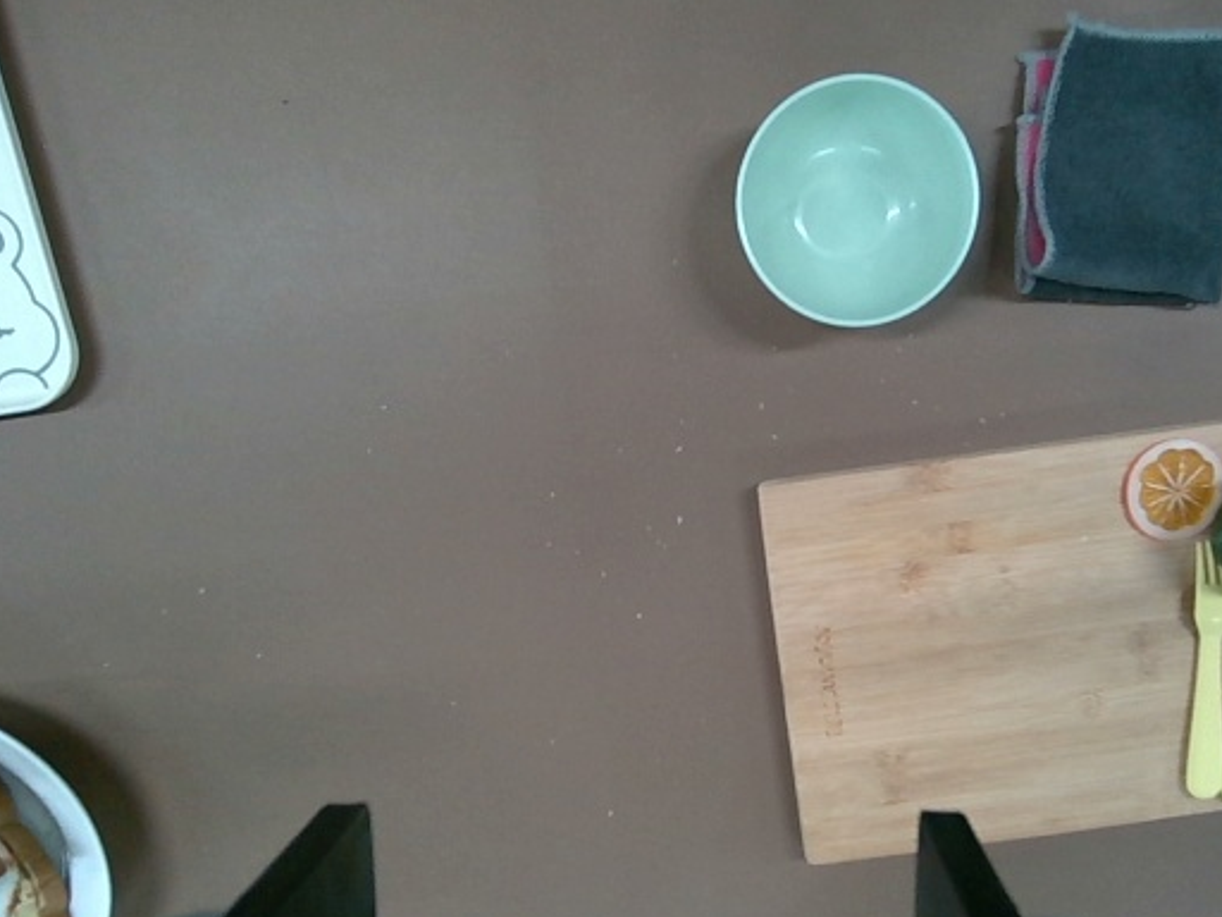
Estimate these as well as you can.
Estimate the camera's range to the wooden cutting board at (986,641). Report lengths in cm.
53.8 centimetres from the camera.
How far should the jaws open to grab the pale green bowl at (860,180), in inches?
About 4.7 inches across.
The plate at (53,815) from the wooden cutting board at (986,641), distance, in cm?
Looks like 56.9 centimetres.
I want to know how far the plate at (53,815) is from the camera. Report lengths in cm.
It's roughly 55.3 centimetres from the lens.
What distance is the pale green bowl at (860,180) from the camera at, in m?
Somewhere near 0.488 metres.
